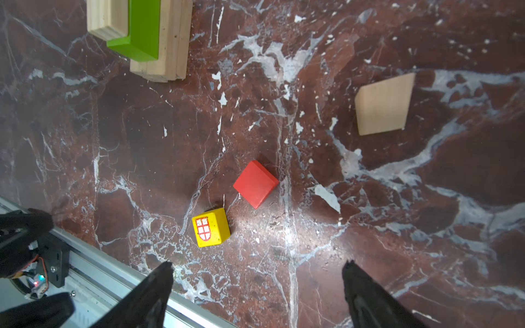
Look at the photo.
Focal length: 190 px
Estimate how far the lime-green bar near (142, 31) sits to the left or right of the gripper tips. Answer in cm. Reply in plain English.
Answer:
The left-right offset of the lime-green bar near (142, 31) with respect to the end effector is 9.7cm left.
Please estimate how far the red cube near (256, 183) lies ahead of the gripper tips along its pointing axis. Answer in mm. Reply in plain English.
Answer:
Only counting the approach direction, the red cube near (256, 183) is forward of the fingertip plane by 80mm.
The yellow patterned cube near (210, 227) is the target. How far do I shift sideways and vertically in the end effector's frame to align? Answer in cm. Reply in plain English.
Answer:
To line the gripper up with the yellow patterned cube near (210, 227) in its own frame, it should move 4.2cm left and 4.5cm down.
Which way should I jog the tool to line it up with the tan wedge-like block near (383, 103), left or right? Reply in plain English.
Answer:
With the gripper as reference, the tan wedge-like block near (383, 103) sits to the right.
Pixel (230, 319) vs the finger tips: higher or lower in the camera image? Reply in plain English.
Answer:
Pixel (230, 319) is lower in the camera image.
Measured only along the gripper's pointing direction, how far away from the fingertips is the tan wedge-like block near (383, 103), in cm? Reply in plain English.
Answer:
Only counting the approach direction, the tan wedge-like block near (383, 103) is forward of the fingertip plane by 6.9cm.
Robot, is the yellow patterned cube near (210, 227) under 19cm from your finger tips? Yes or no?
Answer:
yes
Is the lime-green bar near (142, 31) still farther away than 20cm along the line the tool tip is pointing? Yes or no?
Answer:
no
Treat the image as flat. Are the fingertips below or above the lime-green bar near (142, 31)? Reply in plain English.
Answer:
In the image, the fingertips are below the lime-green bar near (142, 31).
